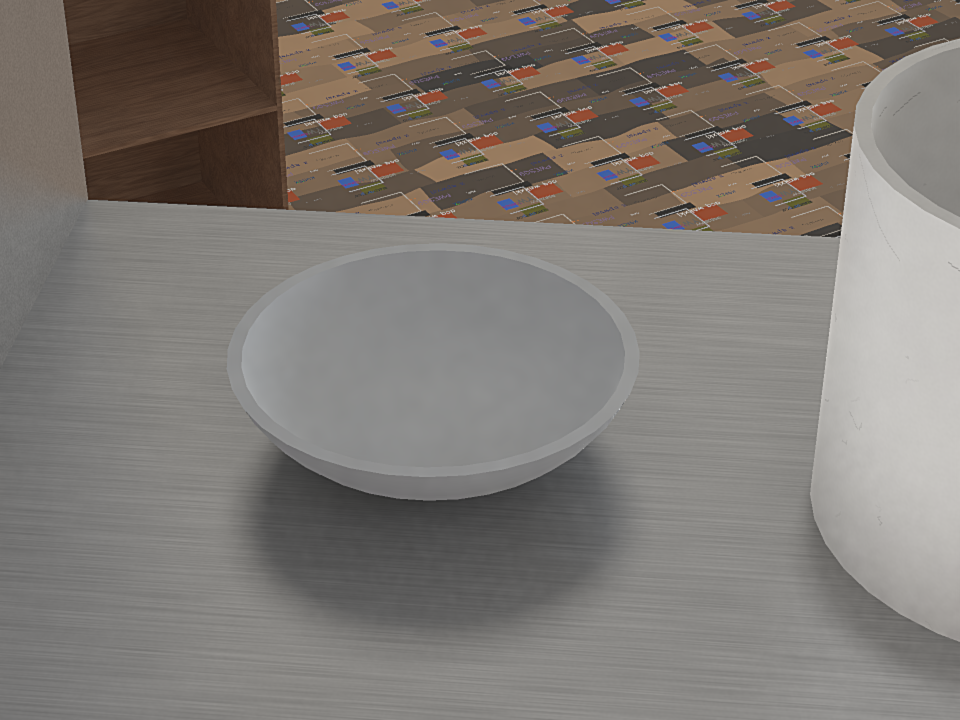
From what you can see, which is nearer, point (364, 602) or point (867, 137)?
point (867, 137)

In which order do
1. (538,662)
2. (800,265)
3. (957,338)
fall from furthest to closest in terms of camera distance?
(800,265) > (538,662) > (957,338)

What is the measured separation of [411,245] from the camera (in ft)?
1.469

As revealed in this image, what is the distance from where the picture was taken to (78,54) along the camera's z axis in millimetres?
2143

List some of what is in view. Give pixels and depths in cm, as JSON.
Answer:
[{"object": "bowl", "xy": [433, 368], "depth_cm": 43.8}]

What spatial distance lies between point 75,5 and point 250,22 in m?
0.222

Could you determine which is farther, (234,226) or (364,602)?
(234,226)

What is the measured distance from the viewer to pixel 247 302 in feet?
1.533

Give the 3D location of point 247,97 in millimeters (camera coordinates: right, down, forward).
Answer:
(-238, -269, 2062)

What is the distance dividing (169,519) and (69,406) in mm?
47

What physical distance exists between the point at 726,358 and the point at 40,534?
0.155 m

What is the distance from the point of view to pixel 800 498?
0.407m

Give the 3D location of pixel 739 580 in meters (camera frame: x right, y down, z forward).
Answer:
(0.050, 0.042, 0.387)

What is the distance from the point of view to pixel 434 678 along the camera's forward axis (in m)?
0.364

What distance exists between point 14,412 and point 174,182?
6.280ft

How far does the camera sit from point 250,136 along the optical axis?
2143mm

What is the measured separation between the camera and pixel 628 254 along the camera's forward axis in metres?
0.485

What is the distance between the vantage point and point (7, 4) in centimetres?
43.6
